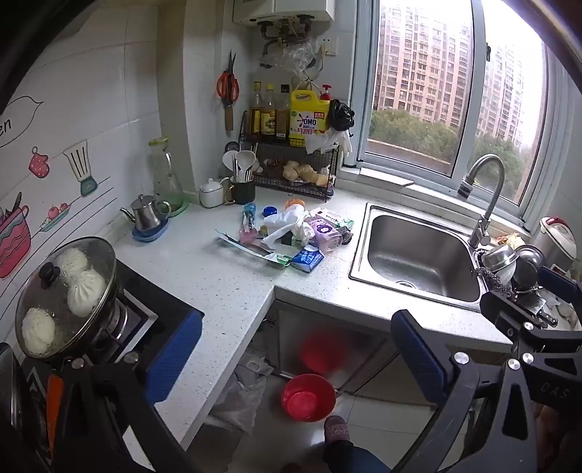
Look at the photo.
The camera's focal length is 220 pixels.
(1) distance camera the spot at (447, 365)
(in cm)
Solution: Close to 6.1 cm.
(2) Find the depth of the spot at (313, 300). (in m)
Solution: The camera is 0.470 m from the spot at (313, 300).
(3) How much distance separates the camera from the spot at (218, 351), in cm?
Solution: I'd estimate 35.6 cm.
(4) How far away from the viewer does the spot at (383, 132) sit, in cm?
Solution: The camera is 80.2 cm from the spot at (383, 132).
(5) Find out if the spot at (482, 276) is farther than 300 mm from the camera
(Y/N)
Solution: Y.
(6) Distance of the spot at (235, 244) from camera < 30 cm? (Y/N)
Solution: N.
